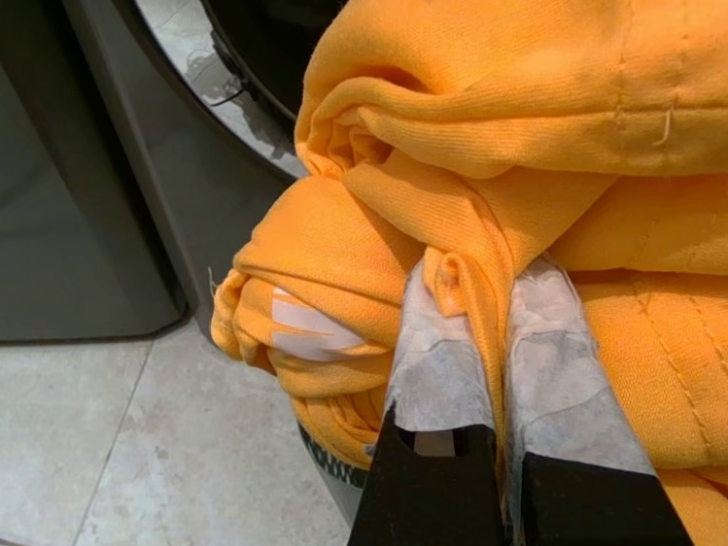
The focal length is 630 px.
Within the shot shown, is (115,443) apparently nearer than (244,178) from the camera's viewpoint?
No

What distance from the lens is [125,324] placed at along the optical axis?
2.856 ft

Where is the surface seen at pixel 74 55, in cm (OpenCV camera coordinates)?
(-26.9, -20.3, 62.0)

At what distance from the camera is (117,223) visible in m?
0.752

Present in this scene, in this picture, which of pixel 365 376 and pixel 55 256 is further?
pixel 55 256

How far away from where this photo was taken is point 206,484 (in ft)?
2.507

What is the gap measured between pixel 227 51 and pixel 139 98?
0.113m

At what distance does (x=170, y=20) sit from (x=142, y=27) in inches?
1.16

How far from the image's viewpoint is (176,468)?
78.1 centimetres

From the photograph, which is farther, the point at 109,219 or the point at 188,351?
the point at 188,351

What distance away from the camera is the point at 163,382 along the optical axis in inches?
34.04

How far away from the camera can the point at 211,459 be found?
785 millimetres

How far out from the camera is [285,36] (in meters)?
0.505

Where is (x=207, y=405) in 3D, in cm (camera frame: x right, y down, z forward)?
(-20.1, 17.2, 83.6)

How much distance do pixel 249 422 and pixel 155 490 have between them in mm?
131

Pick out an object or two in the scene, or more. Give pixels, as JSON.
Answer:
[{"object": "orange ribbed knit cloth garment", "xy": [583, 127]}]

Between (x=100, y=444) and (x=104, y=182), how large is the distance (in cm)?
33.0

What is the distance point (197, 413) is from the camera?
831 millimetres
